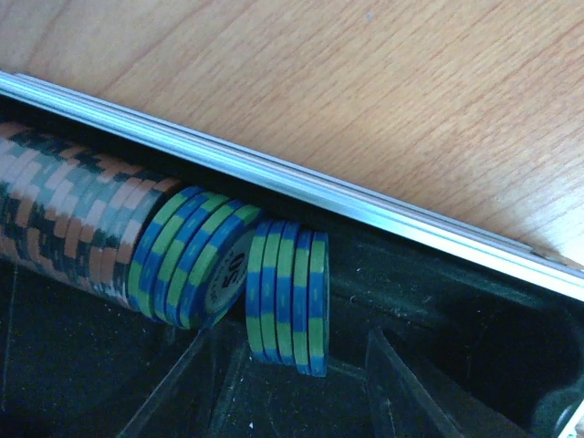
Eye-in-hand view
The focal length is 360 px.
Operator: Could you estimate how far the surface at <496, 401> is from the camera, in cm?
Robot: It's roughly 10.1 centimetres from the lens.
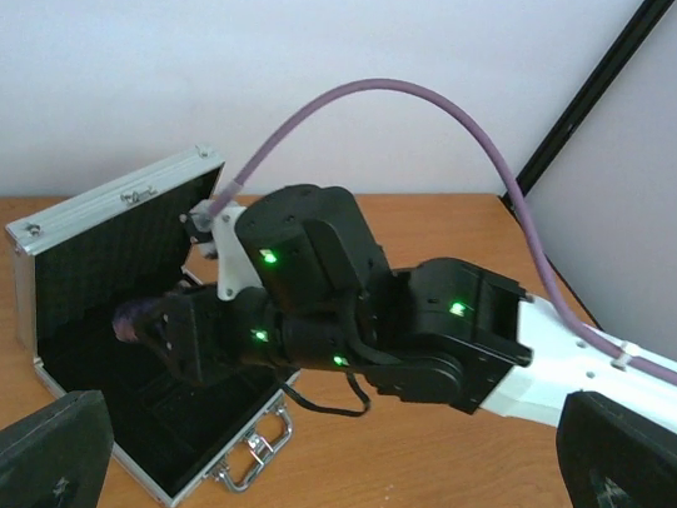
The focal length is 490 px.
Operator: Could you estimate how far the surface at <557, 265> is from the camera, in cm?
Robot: It's roughly 103.3 centimetres from the lens.
